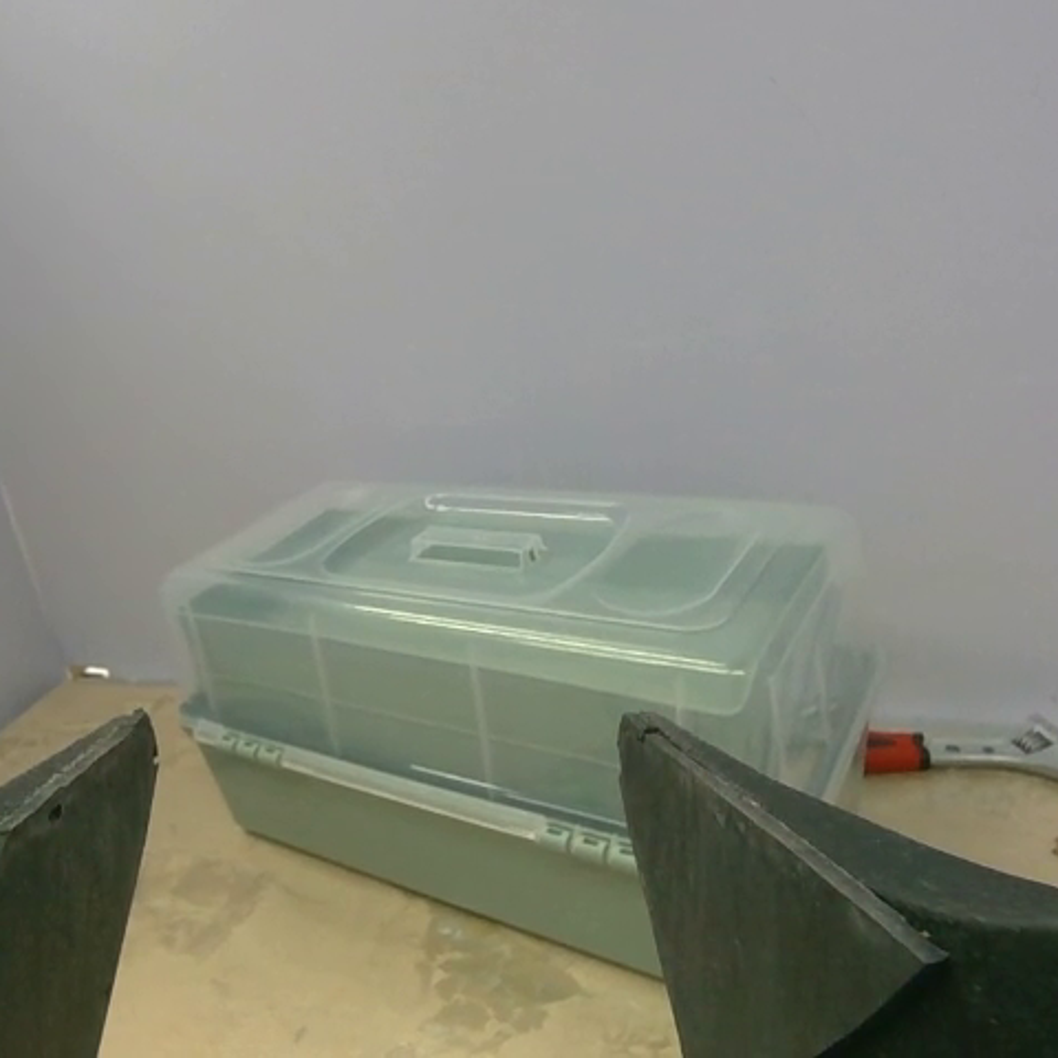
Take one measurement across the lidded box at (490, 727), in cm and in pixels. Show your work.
Real size ≈ 42.7 cm
Opposite edges: (182, 711), (857, 746)
Size in pixels = √((857 - 182)² + (746 - 711)²) = 676 px
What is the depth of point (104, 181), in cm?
78.7
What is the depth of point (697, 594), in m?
0.477
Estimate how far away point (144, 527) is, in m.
0.926
